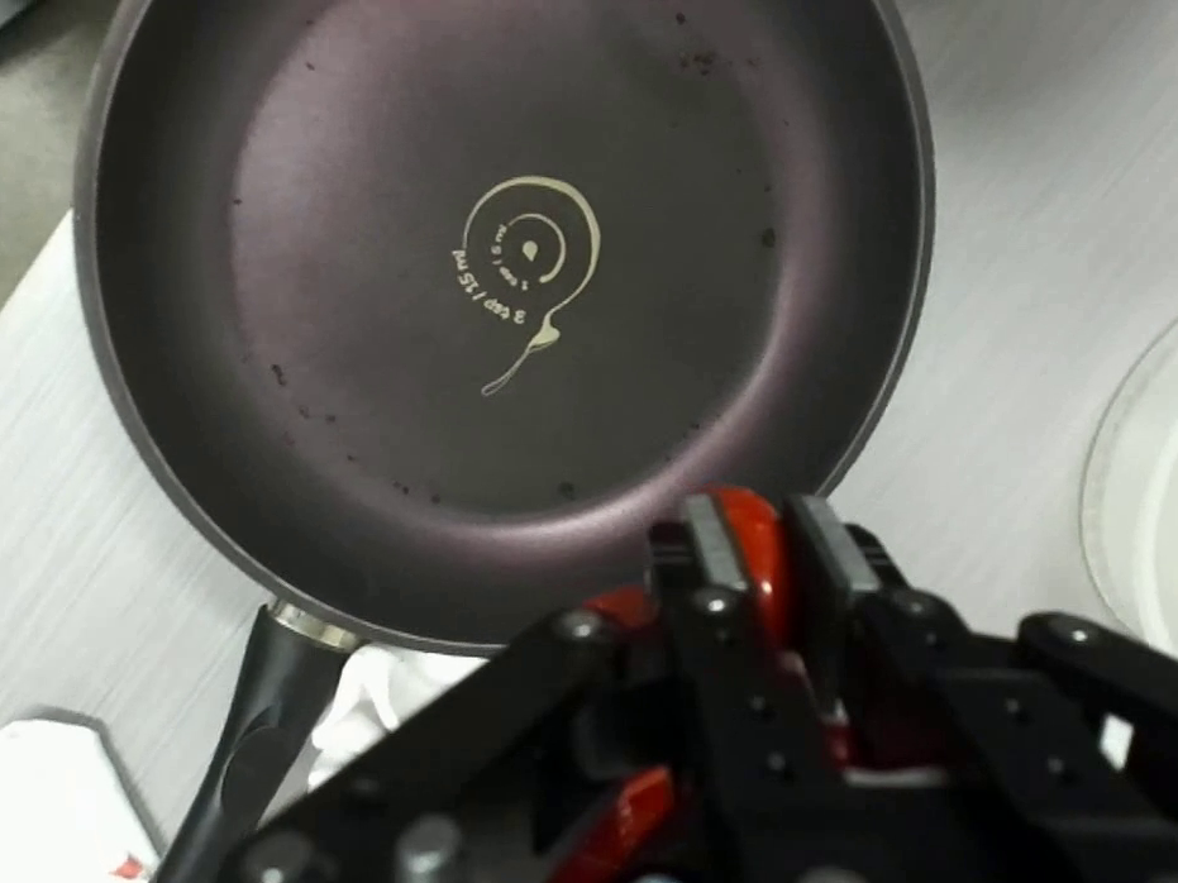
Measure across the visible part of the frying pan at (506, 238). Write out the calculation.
Real size: about 27.1 cm
Edges: (142, 454), (854, 454)
Apparent size = 854 - 142 = 712 px
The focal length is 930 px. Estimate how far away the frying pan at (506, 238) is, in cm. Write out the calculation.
Distance = focal length * real size / apparent size = 930 * 27.1 / 712 = 35.4 cm
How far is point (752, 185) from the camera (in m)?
0.399
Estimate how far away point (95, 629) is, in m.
0.387
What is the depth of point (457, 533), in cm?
40.1
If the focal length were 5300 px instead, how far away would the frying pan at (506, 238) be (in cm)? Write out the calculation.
Distance = focal length * real size / apparent size = 5300 * 27.1 / 712 = 201.7 cm
